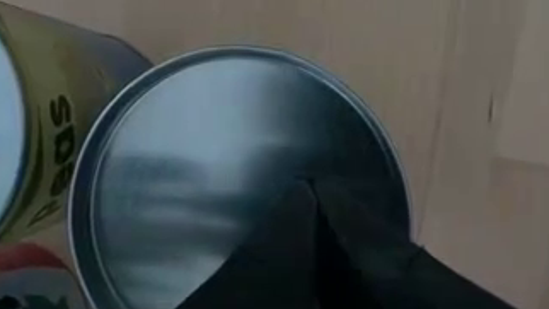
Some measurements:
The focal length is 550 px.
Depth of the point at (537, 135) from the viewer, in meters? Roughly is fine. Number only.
0.23
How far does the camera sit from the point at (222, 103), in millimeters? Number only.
110
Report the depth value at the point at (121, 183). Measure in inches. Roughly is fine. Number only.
4
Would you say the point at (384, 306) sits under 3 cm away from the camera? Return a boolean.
False
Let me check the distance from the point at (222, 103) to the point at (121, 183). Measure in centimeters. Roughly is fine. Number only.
3
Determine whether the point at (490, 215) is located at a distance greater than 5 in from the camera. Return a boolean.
True
